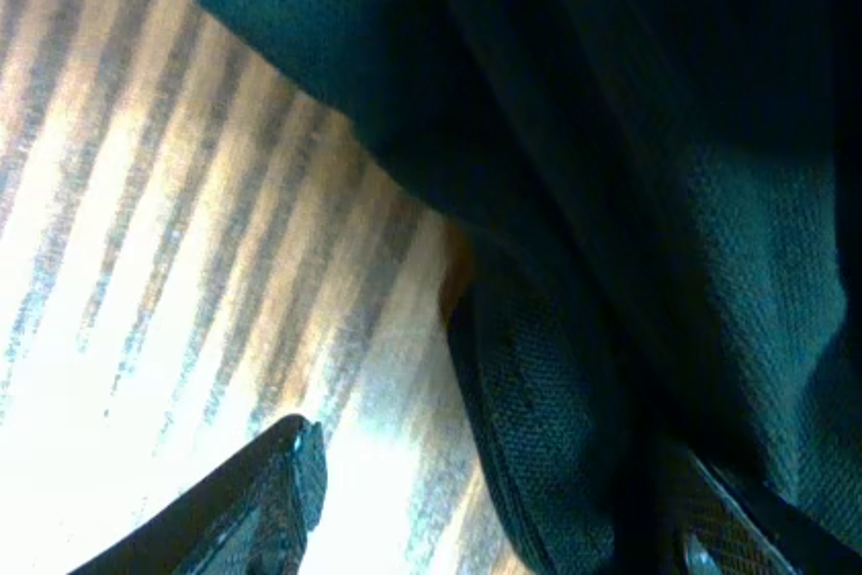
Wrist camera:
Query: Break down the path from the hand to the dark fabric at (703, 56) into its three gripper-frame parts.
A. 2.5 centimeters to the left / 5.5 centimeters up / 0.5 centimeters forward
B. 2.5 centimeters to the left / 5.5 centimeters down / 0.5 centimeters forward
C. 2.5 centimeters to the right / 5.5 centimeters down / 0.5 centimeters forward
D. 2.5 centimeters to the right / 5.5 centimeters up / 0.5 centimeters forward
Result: D. 2.5 centimeters to the right / 5.5 centimeters up / 0.5 centimeters forward
